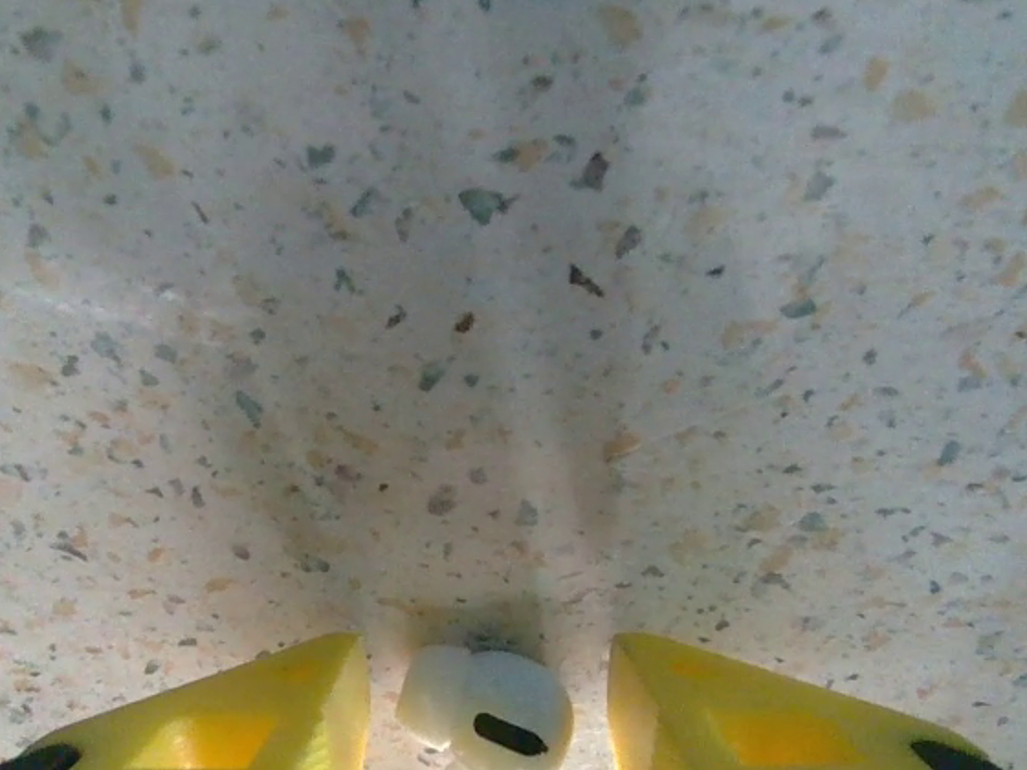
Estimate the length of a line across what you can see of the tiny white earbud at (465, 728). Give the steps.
True span ≈ 2.1 cm
Endpoints: (405, 723), (569, 739)
Span in pixels = sqrt((569 - 405)^2 + (739 - 723)^2) = 165 px
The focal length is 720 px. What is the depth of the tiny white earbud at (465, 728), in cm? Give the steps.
Depth = focal length * true span / span in pixels = 720 * 2.1 / 165 = 9.2 cm
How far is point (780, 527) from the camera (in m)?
0.082
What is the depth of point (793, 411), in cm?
7.4
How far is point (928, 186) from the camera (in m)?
0.062
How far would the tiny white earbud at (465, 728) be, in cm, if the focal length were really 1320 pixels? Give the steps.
Depth = focal length * true span / span in pixels = 1320 * 2.1 / 165 = 16.8 cm
